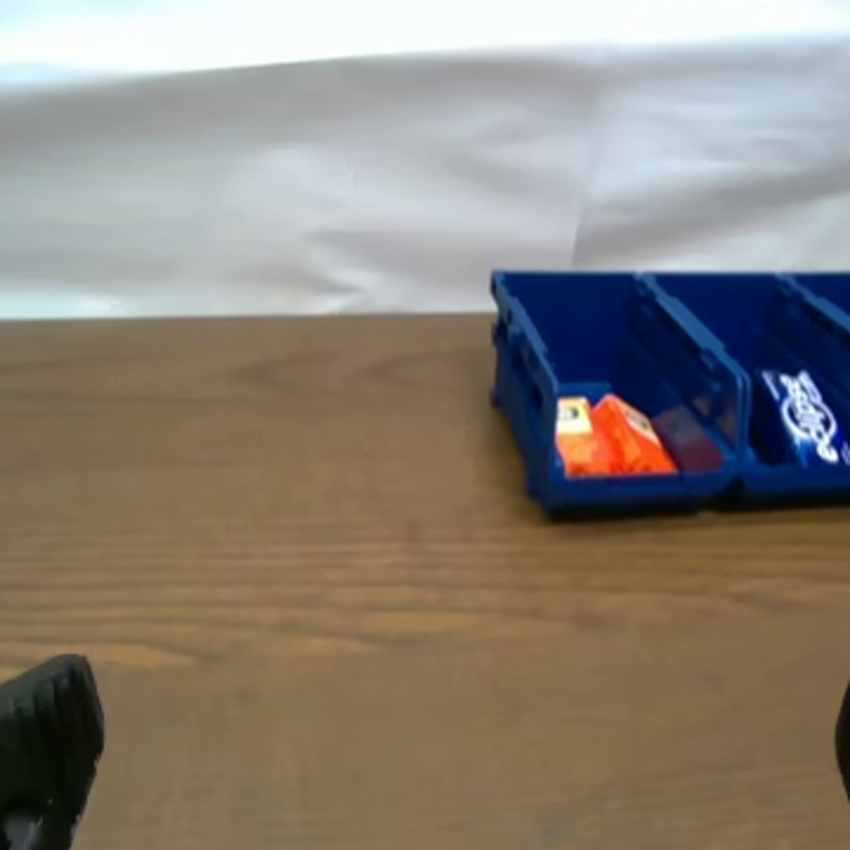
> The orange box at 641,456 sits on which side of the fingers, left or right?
right
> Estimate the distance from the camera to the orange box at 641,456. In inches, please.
about 16.0 inches
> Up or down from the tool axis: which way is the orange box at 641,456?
down
